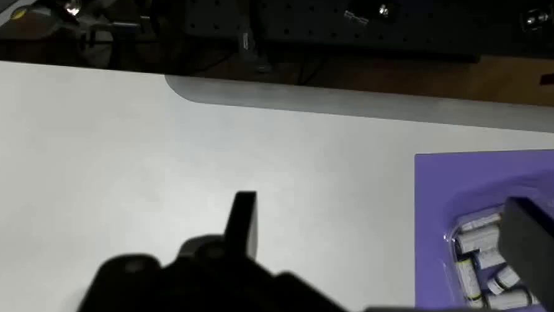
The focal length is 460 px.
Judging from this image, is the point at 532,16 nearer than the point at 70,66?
Yes

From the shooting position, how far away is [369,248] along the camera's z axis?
0.65m

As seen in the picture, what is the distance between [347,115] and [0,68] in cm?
49.0

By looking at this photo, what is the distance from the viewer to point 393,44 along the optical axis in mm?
605

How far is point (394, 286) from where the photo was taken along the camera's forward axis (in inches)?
25.77

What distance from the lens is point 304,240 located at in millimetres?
656

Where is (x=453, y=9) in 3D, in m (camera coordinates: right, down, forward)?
(0.232, -0.193, 0.592)

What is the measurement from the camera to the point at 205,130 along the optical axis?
25.39 inches

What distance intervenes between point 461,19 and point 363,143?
20.7cm

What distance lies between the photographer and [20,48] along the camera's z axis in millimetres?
685

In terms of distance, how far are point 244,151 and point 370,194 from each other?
18.8 cm

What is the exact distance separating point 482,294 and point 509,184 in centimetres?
15.9

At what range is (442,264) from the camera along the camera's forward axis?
0.64 meters

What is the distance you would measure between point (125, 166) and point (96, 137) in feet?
0.19

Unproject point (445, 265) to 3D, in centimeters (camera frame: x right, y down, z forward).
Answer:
(24.1, 15.7, 64.3)

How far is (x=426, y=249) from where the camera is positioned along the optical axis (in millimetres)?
643

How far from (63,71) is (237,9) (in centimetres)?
26.1

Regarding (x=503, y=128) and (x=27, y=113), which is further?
(x=27, y=113)

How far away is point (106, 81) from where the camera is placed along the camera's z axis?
64.6cm

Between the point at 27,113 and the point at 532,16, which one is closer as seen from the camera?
the point at 532,16

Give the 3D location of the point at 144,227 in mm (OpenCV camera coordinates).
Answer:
(-193, 105, 671)
